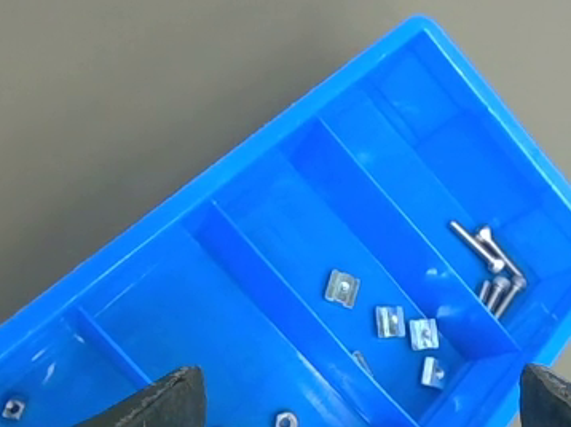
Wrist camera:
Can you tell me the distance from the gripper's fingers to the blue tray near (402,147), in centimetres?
31.2
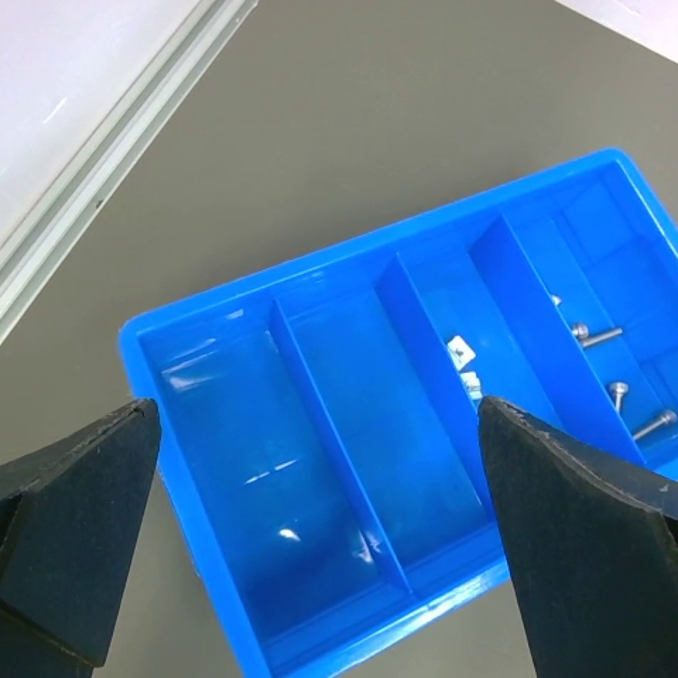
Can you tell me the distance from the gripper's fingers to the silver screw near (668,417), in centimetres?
35.2
